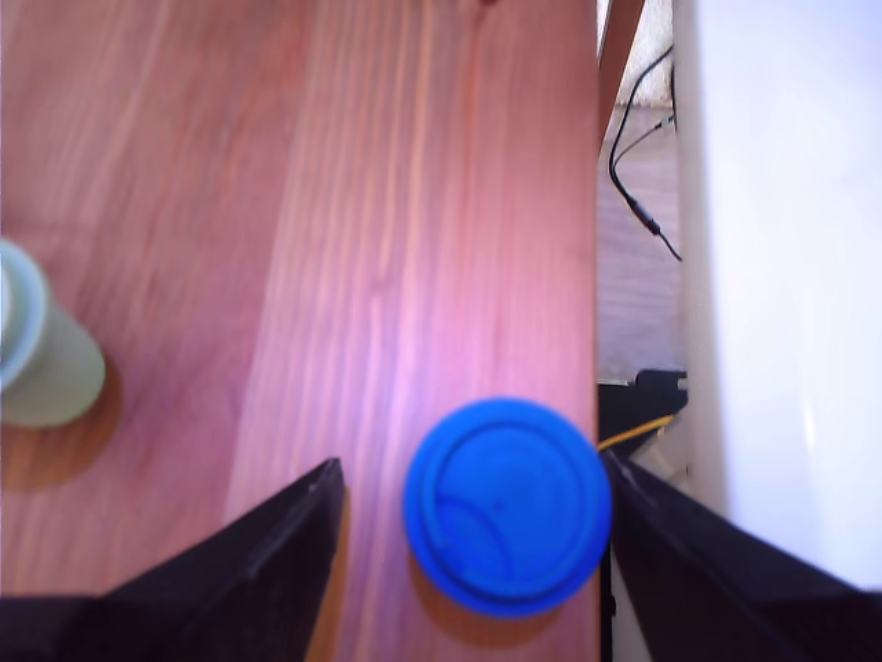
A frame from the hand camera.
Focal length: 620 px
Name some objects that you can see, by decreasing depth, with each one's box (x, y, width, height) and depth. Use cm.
- black cable: [608, 46, 74, 216]; 103.0 cm
- blue bottle cap: [404, 399, 208, 217]; 10.5 cm

